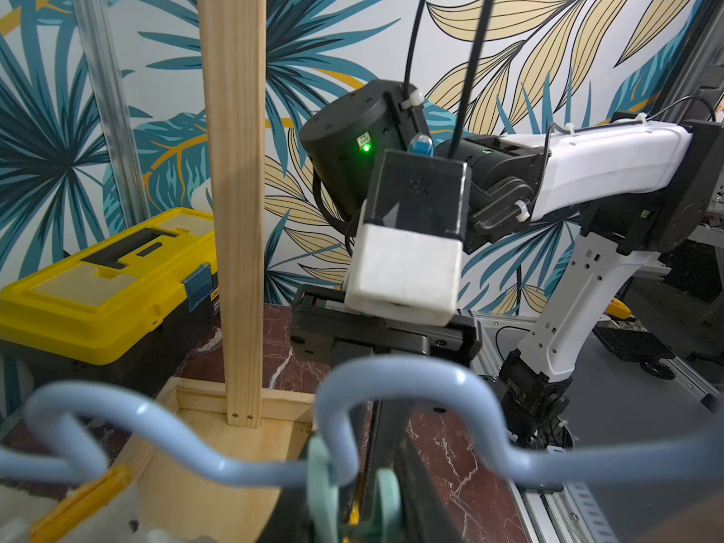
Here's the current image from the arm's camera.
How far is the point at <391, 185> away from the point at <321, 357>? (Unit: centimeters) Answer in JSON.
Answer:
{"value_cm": 10.9}
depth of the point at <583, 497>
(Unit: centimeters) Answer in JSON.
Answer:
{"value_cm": 45.8}
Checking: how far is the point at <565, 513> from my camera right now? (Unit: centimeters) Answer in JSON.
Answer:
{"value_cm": 43.7}
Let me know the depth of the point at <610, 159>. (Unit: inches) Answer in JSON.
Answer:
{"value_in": 11.0}
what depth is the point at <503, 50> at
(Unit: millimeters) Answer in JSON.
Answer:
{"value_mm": 535}
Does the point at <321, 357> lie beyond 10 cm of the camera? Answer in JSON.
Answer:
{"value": true}
